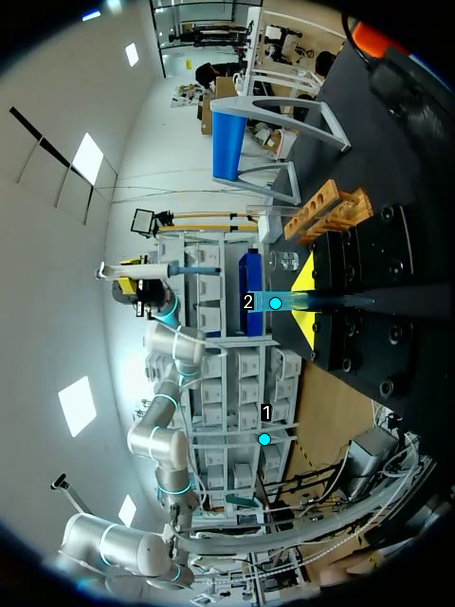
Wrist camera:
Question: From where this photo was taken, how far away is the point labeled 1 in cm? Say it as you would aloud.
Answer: two hundred thirty-one centimetres

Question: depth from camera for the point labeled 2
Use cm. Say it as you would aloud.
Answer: ten centimetres

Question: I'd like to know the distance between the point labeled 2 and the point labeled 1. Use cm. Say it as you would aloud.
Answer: three hundred four centimetres

